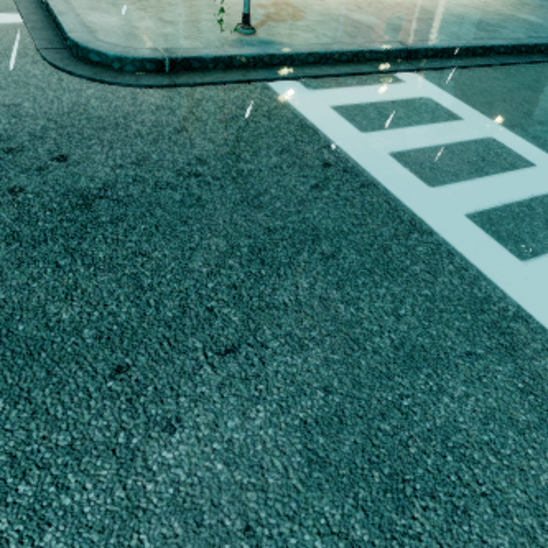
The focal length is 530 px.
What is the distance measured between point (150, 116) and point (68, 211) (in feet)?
6.98

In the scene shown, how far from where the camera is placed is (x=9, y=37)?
7.91 meters

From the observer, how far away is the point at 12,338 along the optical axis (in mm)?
3748

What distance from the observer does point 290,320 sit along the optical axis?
4093 millimetres

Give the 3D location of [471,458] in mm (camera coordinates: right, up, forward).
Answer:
(1269, -1169, 3316)

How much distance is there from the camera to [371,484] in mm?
3139

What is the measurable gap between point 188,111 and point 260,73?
5.52ft

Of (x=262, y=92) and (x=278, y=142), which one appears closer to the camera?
(x=278, y=142)

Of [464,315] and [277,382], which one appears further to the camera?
[464,315]

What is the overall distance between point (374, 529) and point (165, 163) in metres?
4.12

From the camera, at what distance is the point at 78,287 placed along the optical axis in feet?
13.7

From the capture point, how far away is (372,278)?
14.9 ft

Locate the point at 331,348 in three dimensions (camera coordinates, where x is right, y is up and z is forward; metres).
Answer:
(0.44, -0.54, 3.91)

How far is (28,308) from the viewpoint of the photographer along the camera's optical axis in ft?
13.0

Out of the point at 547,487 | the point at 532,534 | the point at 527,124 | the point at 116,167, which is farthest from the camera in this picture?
the point at 527,124

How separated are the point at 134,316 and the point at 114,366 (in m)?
0.46

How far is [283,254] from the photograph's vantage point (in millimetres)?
4694

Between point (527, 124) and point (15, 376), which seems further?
point (527, 124)

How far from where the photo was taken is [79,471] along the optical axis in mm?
3085

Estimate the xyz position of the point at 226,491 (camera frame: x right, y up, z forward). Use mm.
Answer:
(-252, -1211, 3054)

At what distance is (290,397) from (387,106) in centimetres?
541

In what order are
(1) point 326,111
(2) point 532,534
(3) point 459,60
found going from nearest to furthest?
(2) point 532,534
(1) point 326,111
(3) point 459,60

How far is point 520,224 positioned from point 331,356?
2.98 meters
